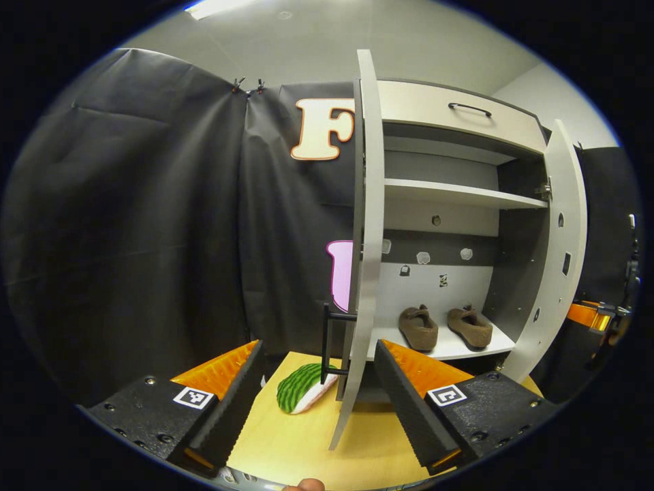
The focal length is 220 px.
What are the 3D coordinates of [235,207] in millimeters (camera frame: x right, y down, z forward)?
(-312, -148, 686)

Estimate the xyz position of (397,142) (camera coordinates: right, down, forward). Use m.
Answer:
(0.198, -0.323, 0.520)

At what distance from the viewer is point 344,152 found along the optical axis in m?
0.669

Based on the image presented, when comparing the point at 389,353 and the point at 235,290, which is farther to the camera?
the point at 235,290

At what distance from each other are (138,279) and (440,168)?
0.916 m

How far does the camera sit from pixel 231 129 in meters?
0.612

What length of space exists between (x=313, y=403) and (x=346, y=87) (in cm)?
128.5

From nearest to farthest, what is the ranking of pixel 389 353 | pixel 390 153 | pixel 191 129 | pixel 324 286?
pixel 389 353, pixel 191 129, pixel 390 153, pixel 324 286

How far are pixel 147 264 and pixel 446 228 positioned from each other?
2.777ft

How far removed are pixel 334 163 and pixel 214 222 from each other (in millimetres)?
442

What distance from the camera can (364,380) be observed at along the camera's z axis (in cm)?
53.5

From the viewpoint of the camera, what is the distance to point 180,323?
447 millimetres

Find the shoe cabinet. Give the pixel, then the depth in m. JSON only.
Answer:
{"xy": [462, 123], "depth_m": 0.333}

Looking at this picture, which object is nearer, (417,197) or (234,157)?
(417,197)

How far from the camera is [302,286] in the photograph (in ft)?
2.459

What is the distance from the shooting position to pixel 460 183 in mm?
602

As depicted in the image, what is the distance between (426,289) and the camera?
0.665m

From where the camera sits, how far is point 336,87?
63.3 centimetres

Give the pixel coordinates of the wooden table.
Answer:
[298,447]
